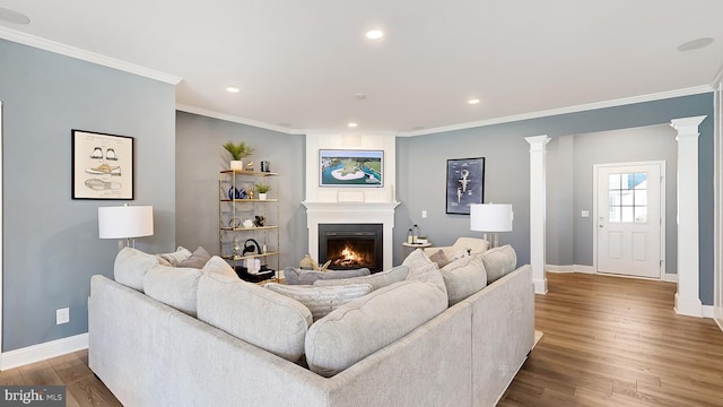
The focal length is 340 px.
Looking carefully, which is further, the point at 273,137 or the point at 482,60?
the point at 273,137

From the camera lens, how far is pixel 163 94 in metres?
3.44

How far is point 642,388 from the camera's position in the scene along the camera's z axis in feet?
7.68

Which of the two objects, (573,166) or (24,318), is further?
(573,166)

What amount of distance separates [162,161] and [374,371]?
3.27 meters

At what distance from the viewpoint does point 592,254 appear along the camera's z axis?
6.29 meters

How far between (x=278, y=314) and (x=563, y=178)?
6.63 meters

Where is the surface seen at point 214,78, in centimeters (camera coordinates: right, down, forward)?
(-149, -126, 346)

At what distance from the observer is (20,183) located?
8.65 feet

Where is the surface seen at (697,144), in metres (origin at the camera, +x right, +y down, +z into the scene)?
(3.74, -0.66, 3.82)

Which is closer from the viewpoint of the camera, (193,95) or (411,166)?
(193,95)

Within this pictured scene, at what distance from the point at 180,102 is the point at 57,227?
6.99 feet

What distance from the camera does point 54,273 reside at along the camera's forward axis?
9.19ft

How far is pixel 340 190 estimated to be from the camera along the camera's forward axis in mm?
5980

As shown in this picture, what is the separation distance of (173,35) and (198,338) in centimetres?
229

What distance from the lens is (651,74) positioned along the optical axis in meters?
3.36

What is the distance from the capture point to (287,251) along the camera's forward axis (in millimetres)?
5762

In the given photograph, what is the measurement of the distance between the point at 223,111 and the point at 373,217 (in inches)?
114

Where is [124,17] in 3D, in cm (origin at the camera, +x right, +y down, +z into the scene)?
(-162, -127, 234)

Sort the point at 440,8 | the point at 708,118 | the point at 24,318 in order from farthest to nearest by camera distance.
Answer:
1. the point at 708,118
2. the point at 24,318
3. the point at 440,8

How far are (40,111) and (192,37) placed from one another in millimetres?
1377

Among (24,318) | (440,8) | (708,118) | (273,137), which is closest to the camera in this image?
(440,8)

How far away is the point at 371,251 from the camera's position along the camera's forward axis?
6039 millimetres
